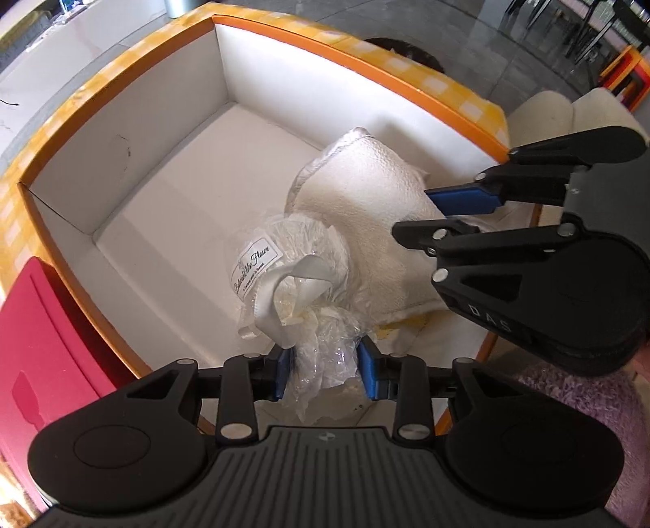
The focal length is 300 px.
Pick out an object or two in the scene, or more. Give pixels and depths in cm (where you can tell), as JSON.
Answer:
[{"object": "small printed label", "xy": [260, 260], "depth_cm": 14.1}, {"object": "red flat case", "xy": [45, 349]}]

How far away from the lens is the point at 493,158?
0.174 meters

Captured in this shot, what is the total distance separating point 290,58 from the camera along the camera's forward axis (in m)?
0.204

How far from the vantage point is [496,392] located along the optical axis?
0.074m

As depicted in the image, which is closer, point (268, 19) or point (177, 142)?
point (177, 142)

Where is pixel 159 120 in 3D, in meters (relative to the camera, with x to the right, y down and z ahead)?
(-0.148, -0.134, 0.216)

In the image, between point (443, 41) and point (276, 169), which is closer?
point (276, 169)

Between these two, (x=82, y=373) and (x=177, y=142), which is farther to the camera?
(x=177, y=142)

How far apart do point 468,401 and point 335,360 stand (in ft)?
0.224

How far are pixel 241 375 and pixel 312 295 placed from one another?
6.1 cm

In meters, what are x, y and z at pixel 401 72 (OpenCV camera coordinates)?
(0.088, -0.234, 0.296)

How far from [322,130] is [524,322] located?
24.0 centimetres

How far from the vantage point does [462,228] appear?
12.4 centimetres

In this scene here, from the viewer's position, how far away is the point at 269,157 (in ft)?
0.800

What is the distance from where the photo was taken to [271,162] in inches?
9.55

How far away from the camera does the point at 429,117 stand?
0.183 metres

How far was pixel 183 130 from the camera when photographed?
0.246 m

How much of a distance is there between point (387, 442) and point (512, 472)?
2.9cm
